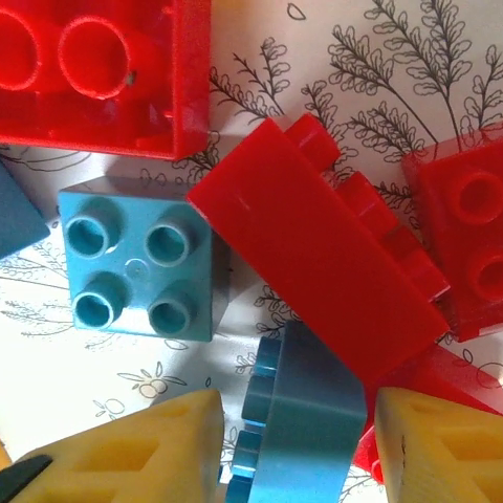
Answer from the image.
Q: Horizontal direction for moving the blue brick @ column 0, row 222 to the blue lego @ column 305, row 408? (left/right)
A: right
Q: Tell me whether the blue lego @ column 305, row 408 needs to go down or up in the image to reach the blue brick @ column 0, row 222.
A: up
